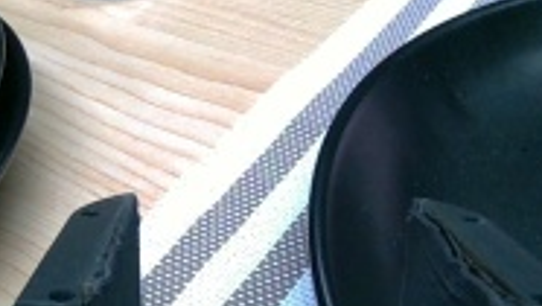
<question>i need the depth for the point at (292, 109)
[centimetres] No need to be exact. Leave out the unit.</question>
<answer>21</answer>
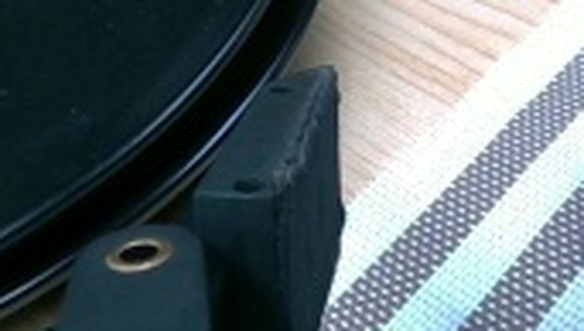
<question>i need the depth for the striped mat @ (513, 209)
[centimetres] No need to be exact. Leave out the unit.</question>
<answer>15</answer>
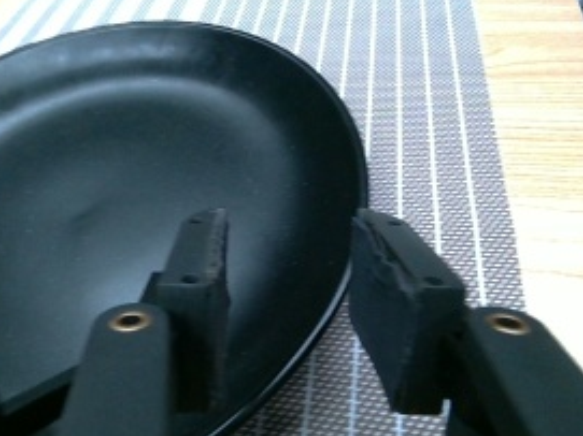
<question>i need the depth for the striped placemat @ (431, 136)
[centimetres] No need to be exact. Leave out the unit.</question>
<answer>20</answer>
